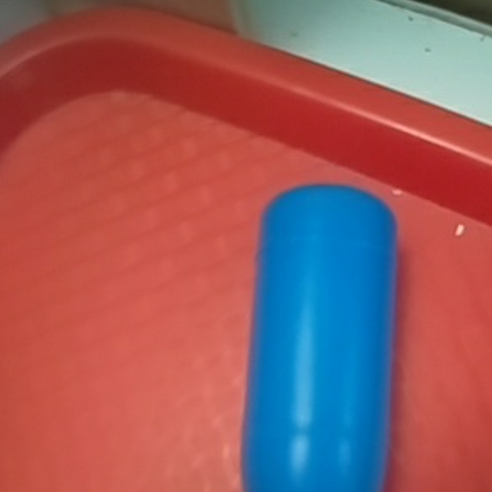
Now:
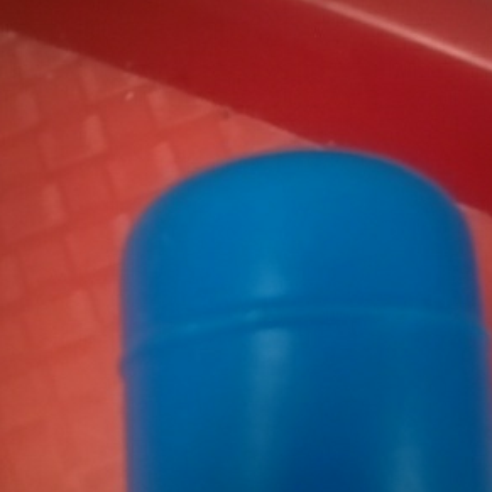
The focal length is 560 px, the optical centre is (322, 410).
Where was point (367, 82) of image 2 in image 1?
[315, 123]
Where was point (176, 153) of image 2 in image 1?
[230, 157]
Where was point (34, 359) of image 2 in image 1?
[165, 254]
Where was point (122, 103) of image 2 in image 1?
[204, 133]
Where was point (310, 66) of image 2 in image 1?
[290, 117]
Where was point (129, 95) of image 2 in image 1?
[207, 129]
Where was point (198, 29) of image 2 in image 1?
[240, 99]
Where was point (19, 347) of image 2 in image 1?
[158, 248]
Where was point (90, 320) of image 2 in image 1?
[191, 235]
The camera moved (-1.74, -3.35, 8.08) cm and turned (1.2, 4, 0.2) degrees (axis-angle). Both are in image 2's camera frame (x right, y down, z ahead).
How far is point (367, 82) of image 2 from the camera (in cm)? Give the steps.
In image 1: (315, 123)
Lens distortion: too large to triangulate
Estimated depth: about 6.4 cm
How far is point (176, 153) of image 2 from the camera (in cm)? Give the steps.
In image 1: (230, 157)
Lens distortion: too large to triangulate
Estimated depth: about 7.3 cm
